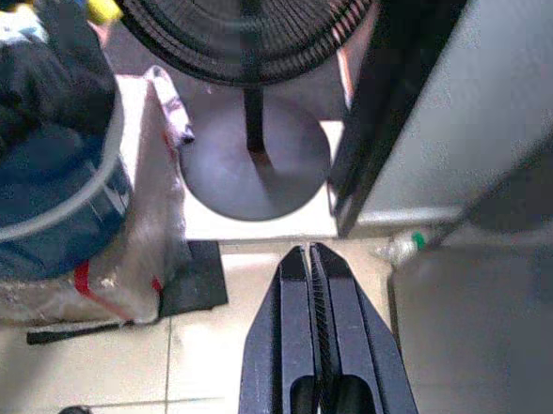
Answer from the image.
How far is the basket at (58, 214) from where the picture was taken? Use a full sentence. -> The depth of the basket at (58, 214) is 376 mm.
Would pixel (240, 25) be more than 230 mm from the camera in this shot? (yes/no) -> Yes.
Can you tell if pixel (64, 268) is closer to the camera than pixel (298, 163)? (yes/no) -> Yes.
Which is closer: pixel (374, 394), pixel (74, 393)? Use a full sentence. -> Of pixel (374, 394) and pixel (74, 393), nearest the camera position is pixel (374, 394).
How far is pixel (348, 297) from where the picture was taken? Use a full sentence. -> The estimated depth of pixel (348, 297) from the camera is 84 mm.
